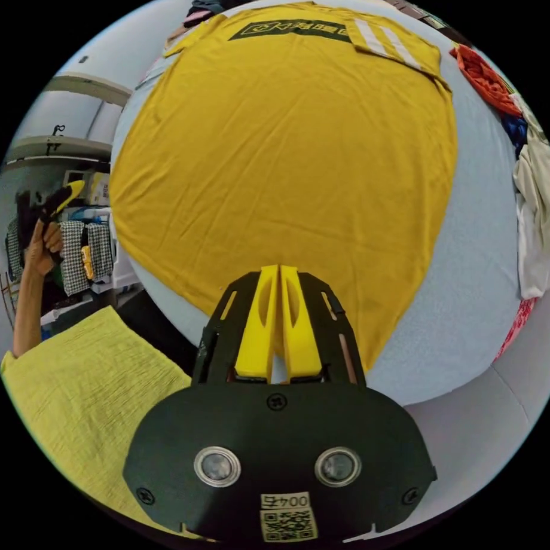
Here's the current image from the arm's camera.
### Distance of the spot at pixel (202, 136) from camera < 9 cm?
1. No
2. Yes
1.

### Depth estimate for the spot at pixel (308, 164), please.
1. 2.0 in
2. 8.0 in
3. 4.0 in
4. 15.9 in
2.

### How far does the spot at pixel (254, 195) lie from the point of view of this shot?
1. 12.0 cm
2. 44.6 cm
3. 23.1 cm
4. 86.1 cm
3.

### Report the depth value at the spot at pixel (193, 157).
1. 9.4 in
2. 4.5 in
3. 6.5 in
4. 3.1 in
1.

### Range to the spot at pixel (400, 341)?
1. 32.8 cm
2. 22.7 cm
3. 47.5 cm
2.

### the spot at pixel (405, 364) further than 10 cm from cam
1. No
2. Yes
2.

